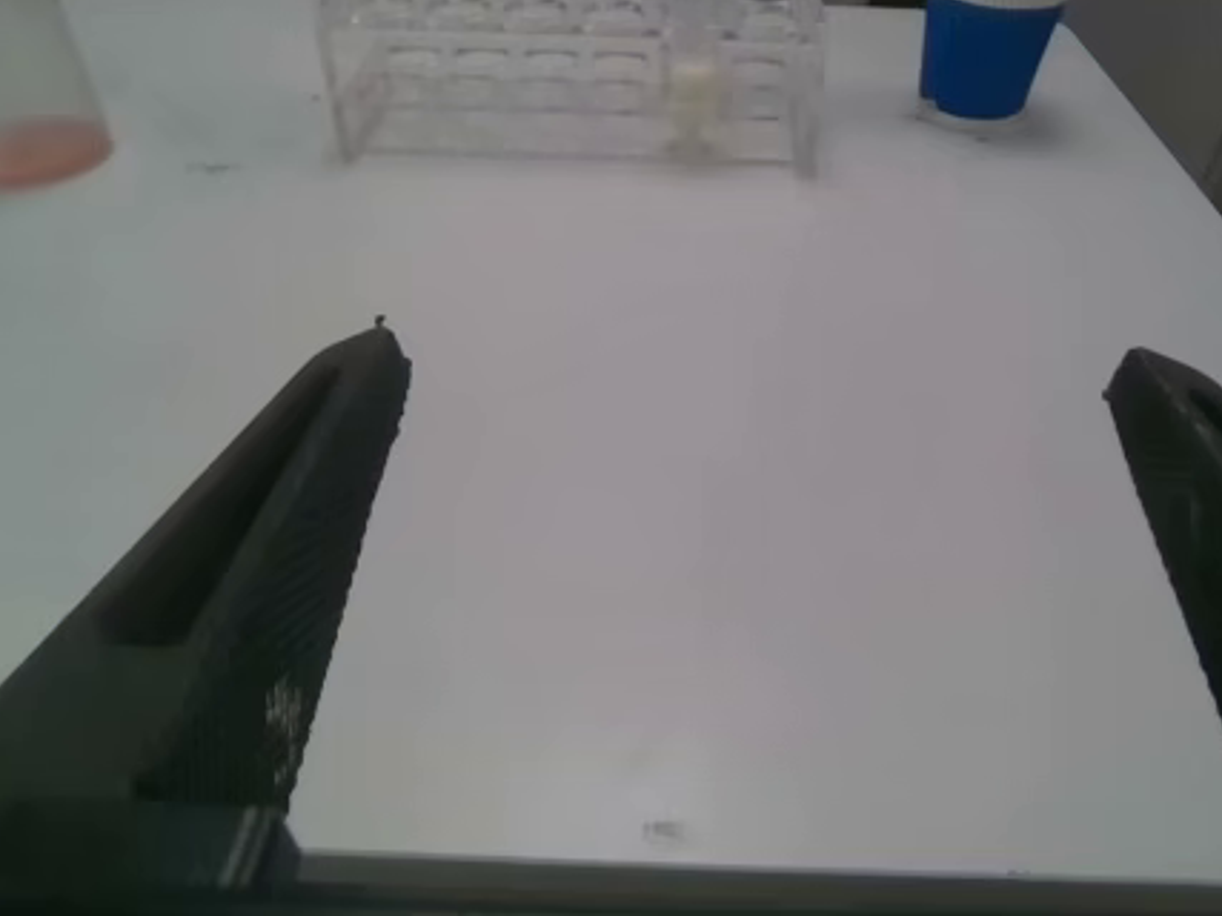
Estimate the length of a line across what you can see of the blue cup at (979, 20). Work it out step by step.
Actual span ~ 6.3 cm
Endpoints: (928, 16), (1053, 26)
Span in the image = sqrt((1053 - 928)**2 + (26 - 16)**2) = 125 px
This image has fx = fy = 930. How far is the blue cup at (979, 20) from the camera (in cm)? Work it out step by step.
Distance = focal length * actual span / span in the image = 930 * 6.3 / 125 = 46.9 cm
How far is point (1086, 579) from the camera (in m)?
0.28
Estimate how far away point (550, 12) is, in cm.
45.0
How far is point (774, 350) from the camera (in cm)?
36.0
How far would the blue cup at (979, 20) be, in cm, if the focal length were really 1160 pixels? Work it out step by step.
Distance = focal length * actual span / span in the image = 1160 * 6.3 / 125 = 58.5 cm
